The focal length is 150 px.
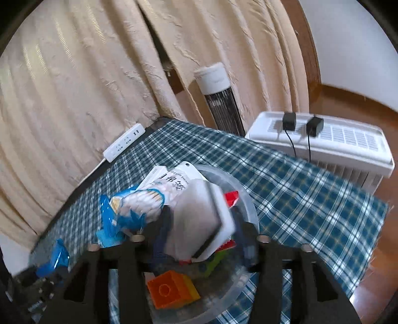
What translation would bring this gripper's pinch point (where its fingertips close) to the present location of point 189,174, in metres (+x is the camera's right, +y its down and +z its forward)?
(-0.013, -0.030, 0.055)

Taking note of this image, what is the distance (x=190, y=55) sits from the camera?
1.675 ft

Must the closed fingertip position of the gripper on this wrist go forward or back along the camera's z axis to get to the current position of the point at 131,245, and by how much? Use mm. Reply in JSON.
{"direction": "back", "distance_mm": 60}

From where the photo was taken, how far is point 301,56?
0.671 metres

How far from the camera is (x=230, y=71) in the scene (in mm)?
535

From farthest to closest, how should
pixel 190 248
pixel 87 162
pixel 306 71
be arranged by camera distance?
pixel 306 71
pixel 87 162
pixel 190 248

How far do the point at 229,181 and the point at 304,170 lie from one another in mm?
107

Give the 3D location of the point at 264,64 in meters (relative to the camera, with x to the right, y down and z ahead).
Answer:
(0.339, -0.546, 0.612)

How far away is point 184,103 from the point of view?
0.574 metres

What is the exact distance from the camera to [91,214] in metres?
0.323

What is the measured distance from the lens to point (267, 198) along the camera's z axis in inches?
6.81

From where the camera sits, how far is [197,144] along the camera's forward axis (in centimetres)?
32.9

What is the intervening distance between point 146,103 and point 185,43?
12.14 inches

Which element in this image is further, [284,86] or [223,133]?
[284,86]

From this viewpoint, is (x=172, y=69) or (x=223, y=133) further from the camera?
(x=172, y=69)

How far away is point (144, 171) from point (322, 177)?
0.348 meters

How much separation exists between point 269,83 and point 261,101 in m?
0.125

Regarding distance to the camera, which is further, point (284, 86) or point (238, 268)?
point (284, 86)

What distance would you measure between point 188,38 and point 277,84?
585mm

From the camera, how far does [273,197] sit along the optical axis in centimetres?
17.0

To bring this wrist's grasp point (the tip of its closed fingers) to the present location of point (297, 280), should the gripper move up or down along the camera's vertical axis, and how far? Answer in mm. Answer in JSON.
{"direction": "down", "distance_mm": 19}

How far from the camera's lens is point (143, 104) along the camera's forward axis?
53.0cm

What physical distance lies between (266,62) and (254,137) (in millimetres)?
514

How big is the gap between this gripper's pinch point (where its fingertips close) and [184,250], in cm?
3.8

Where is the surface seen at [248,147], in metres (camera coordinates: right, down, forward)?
(0.084, -0.035, 0.251)

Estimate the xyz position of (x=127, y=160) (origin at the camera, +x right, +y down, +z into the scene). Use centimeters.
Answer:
(-22.3, -2.5, 44.1)

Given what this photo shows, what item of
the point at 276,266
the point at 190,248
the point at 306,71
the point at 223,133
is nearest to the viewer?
the point at 276,266
